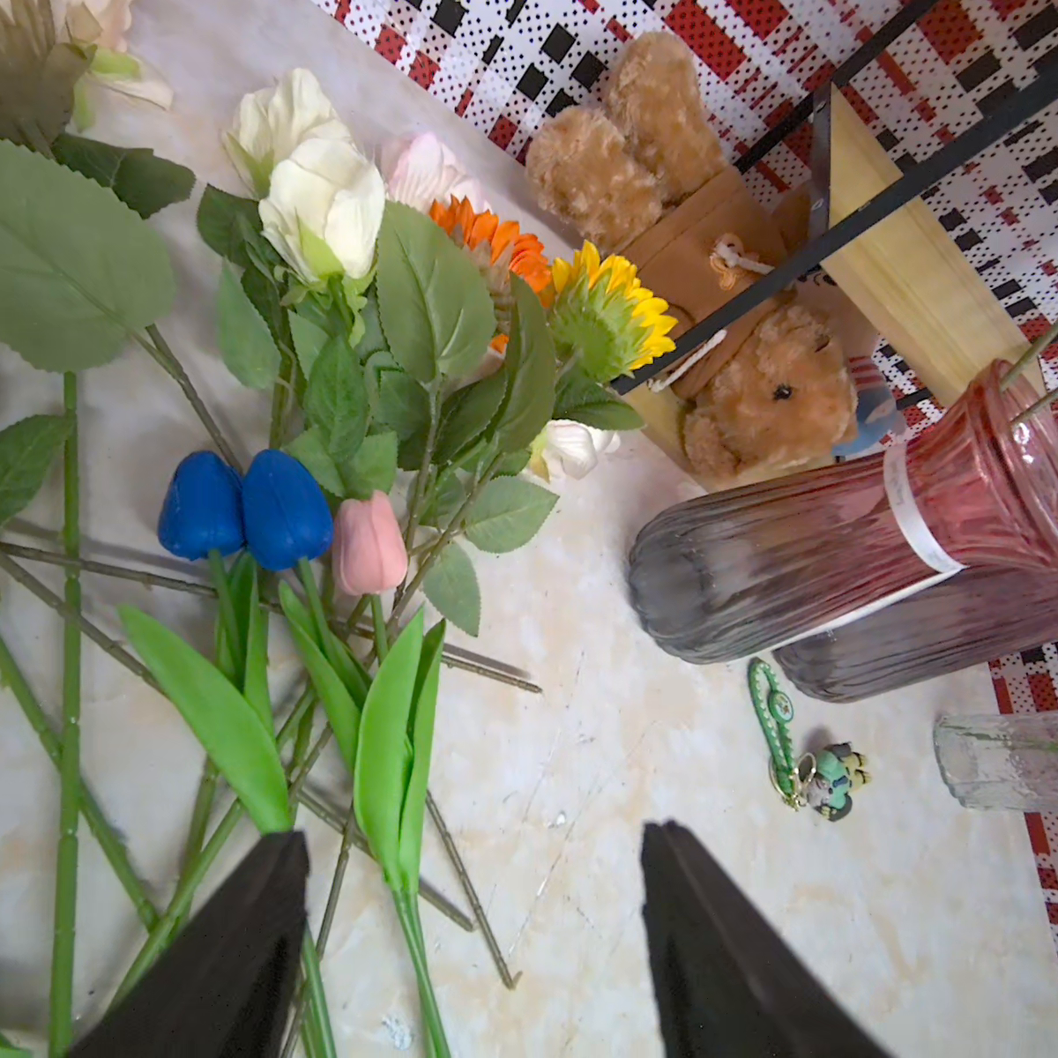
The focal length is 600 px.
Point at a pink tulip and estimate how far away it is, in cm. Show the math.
Position in the image: (368, 545)
Edge pixels: (362, 501), (374, 594)
Apparent size = sqrt((374 - 362)^2 + (594 - 501)^2) = 94 px
Physical size: about 3.9 cm
Depth = focal length * physical size / apparent size = 600 * 3.9 / 94 = 24.9 cm
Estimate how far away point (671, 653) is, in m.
0.403
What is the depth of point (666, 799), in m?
0.368
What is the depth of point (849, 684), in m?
0.444
